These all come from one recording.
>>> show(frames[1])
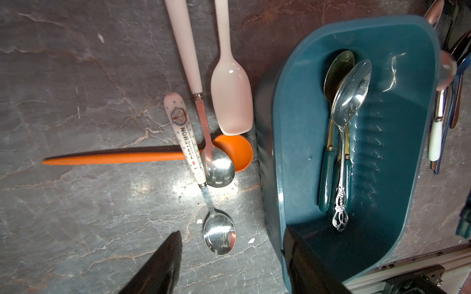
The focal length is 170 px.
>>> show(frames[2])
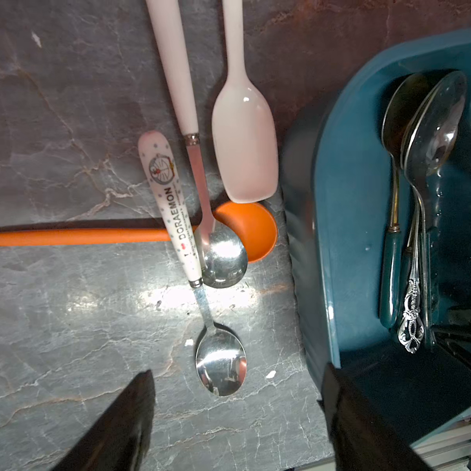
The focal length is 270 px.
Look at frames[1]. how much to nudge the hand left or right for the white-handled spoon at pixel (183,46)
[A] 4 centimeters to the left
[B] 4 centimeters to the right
[A]
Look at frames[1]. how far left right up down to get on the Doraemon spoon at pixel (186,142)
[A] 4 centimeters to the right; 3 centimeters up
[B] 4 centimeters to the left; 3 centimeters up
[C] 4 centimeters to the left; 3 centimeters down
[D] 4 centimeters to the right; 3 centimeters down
[B]
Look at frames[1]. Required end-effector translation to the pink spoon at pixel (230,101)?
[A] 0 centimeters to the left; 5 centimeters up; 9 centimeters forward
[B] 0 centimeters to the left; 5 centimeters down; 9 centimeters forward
[A]
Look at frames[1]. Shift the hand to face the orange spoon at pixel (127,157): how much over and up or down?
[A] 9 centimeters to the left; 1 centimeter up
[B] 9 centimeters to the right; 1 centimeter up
[A]
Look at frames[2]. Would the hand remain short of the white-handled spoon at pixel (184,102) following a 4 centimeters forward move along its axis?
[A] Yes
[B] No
[A]
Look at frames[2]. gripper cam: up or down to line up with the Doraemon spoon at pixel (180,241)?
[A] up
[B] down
[A]
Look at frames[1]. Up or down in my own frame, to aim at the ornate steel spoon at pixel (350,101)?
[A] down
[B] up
[B]
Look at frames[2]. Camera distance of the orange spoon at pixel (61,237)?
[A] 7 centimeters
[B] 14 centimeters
[B]
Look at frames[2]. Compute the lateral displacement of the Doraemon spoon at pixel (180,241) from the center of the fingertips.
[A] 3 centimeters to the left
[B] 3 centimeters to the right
[A]
